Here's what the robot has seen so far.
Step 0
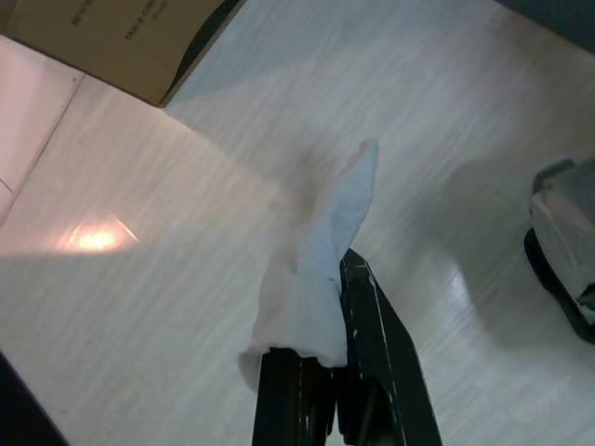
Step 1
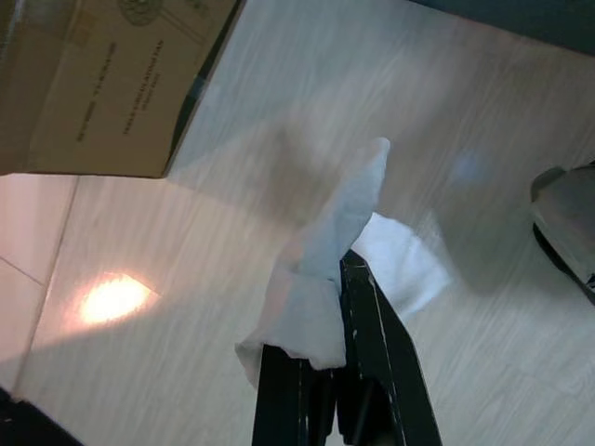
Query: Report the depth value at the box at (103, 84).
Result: Around 54.2 centimetres.
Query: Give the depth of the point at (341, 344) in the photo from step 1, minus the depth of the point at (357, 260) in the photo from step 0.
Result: -2.0 centimetres.
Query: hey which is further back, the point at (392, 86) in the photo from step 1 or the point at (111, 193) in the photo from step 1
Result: The point at (111, 193) in the photo from step 1.
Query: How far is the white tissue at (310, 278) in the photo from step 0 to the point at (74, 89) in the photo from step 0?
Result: Around 97.9 centimetres.
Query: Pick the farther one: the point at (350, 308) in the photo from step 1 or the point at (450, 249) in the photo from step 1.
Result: The point at (450, 249) in the photo from step 1.
